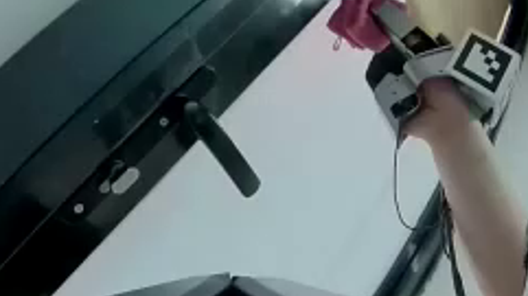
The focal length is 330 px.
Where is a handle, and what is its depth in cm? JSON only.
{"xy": [204, 126], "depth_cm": 25.5}
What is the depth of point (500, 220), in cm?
28.3
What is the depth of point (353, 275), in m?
0.523
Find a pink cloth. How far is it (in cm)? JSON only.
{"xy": [356, 25], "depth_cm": 39.9}
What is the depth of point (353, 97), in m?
0.440
